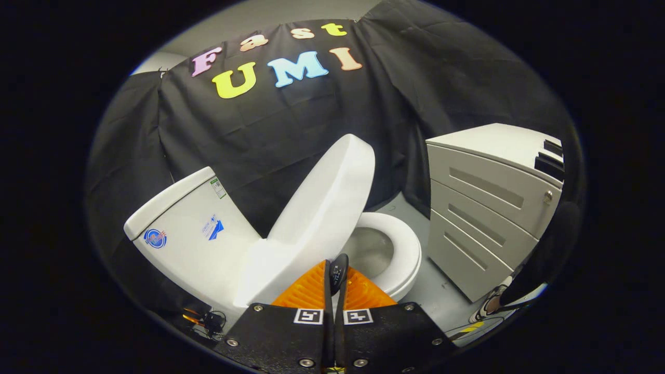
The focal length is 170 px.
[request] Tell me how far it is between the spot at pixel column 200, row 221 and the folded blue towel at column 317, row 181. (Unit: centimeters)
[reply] not in this picture
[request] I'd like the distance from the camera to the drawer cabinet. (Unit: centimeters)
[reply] roughly 23.7 centimeters
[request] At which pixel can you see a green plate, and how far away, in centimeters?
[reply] not in the image
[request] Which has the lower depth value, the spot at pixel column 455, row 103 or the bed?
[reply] not visible
